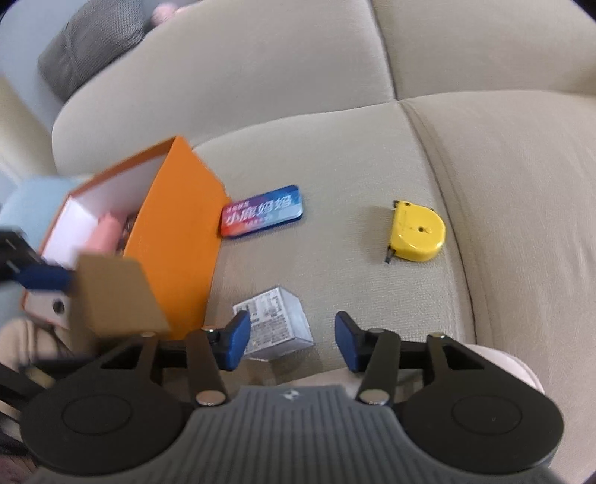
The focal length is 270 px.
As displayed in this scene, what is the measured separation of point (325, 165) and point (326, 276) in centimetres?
15.1

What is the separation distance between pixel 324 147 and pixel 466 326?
275 mm

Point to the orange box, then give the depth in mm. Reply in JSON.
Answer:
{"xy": [179, 238], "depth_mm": 239}

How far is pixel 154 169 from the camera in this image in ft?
0.980

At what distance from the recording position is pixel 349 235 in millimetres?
261

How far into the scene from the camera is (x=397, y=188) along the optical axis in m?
0.272

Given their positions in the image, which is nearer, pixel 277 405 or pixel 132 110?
pixel 277 405

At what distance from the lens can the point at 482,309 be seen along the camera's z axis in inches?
7.12

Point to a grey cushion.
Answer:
(93, 45)

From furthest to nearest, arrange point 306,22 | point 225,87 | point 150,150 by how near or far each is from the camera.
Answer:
point 225,87 → point 306,22 → point 150,150

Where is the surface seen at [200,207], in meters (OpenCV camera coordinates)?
(-0.097, -0.042, 0.272)

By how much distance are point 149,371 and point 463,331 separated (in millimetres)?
207

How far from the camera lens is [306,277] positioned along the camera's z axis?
0.827 feet

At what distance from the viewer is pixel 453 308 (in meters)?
0.190

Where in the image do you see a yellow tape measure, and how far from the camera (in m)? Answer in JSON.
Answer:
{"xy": [417, 236], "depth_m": 0.218}

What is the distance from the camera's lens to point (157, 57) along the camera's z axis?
0.413m

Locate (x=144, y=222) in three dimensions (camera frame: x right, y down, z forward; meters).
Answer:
(-0.120, -0.021, 0.198)

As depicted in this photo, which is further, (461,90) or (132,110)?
(132,110)

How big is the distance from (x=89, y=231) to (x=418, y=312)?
1.609 feet

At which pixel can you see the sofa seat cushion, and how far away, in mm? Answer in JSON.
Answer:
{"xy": [354, 156], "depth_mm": 320}

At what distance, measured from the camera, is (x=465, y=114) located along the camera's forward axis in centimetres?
30.1

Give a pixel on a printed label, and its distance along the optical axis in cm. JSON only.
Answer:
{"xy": [276, 328], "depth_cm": 19.1}
